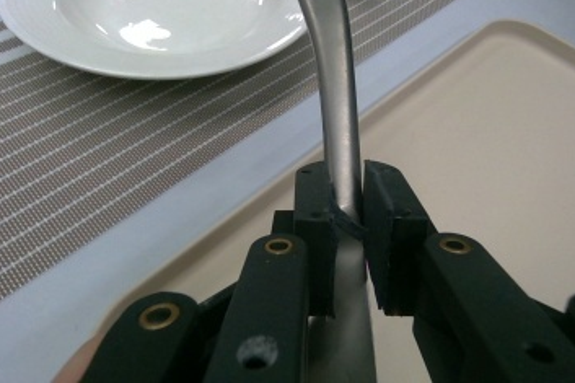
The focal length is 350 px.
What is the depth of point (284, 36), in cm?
22.2
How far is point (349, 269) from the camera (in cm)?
9.3
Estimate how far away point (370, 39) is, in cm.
28.2
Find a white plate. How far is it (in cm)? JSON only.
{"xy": [122, 35], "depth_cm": 24.5}
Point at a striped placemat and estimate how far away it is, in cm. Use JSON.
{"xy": [85, 140], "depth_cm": 20.6}
